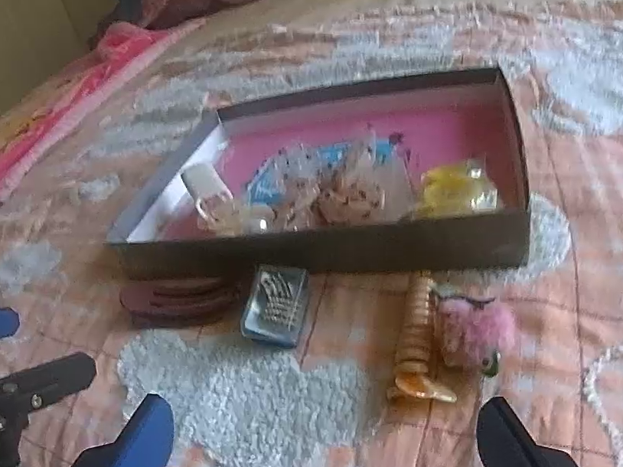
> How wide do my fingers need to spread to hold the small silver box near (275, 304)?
Roughly 1.4 inches.
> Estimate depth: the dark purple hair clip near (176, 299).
12.2 inches, roughly.
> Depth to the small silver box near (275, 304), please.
Its depth is about 10.6 inches.
